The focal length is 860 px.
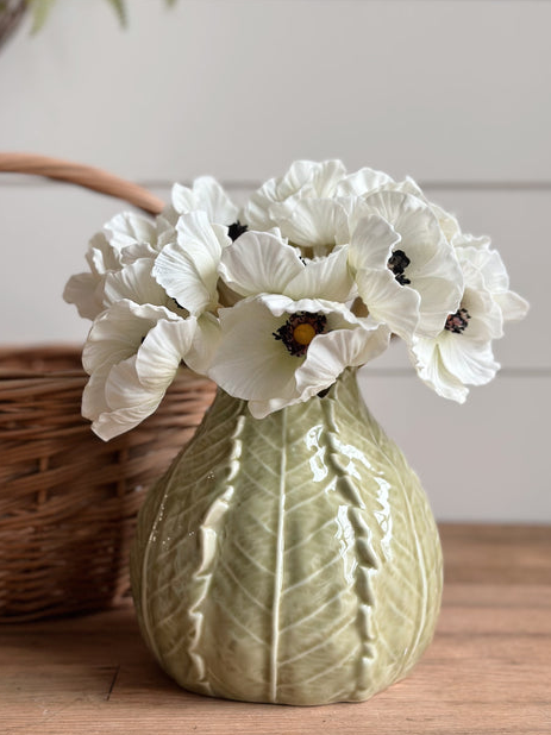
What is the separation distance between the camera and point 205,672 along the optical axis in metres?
0.53

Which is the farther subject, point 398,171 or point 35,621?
point 398,171

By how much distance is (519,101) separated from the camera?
1089 millimetres

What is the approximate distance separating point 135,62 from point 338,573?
783 millimetres

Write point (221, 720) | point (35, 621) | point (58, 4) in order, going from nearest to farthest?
point (221, 720)
point (35, 621)
point (58, 4)

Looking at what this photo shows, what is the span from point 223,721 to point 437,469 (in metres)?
0.66

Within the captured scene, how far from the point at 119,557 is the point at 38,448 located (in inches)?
5.2

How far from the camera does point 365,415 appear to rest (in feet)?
1.91

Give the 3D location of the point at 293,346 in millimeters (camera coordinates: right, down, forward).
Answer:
(10, -12, 492)

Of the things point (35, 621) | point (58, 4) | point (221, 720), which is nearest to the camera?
point (221, 720)

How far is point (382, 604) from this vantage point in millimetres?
521

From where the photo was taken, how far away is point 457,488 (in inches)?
44.4

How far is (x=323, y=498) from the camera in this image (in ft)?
1.72

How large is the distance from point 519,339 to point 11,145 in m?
0.69

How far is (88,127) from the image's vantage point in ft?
3.55

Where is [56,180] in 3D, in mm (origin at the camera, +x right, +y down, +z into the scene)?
(-195, -167, 767)

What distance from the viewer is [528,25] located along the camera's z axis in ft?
3.55

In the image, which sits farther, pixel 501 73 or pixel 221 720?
pixel 501 73

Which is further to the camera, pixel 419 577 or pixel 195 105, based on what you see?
pixel 195 105

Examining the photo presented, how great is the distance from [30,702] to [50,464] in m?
0.18

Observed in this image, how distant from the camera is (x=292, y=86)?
1.08 m

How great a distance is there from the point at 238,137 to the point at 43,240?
281 millimetres

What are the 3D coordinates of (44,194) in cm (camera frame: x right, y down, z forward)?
(-29, -22, 110)
